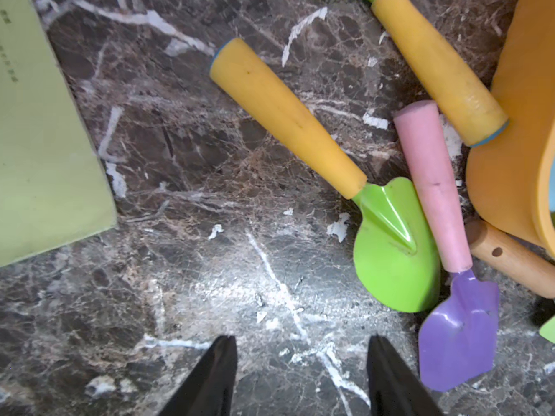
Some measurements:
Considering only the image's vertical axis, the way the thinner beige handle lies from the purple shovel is up.
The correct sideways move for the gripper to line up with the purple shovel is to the right.
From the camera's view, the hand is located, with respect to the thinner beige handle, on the left.
